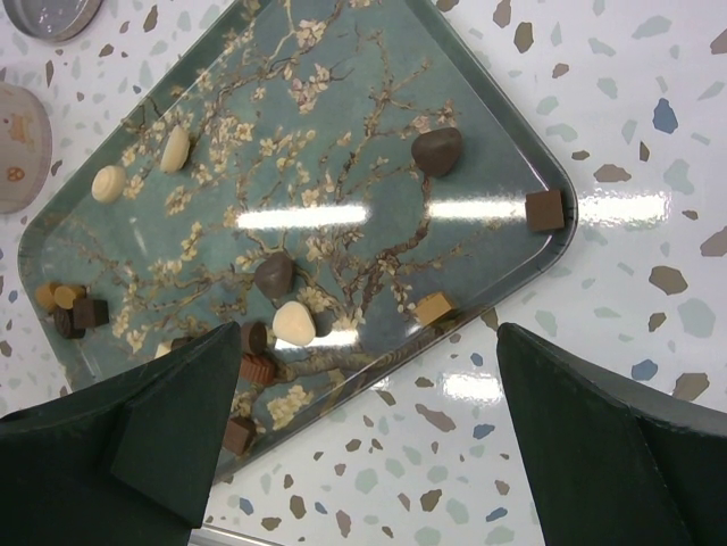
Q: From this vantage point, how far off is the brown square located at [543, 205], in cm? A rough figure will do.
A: 27 centimetres
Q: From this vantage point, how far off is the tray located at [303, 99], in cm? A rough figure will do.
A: 34 centimetres
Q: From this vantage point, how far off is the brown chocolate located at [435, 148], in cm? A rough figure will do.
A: 29 centimetres
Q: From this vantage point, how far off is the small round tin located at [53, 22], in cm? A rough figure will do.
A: 44 centimetres
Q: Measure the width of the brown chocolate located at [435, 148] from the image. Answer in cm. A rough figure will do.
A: 3 centimetres
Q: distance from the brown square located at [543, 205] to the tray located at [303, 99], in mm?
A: 197 millimetres
